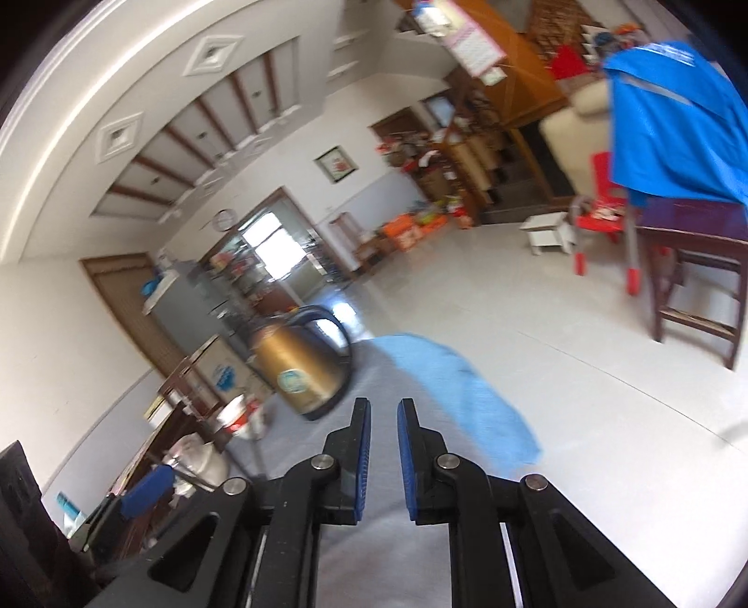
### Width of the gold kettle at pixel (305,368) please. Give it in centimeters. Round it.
19

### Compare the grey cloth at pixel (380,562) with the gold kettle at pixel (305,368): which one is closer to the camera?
grey cloth

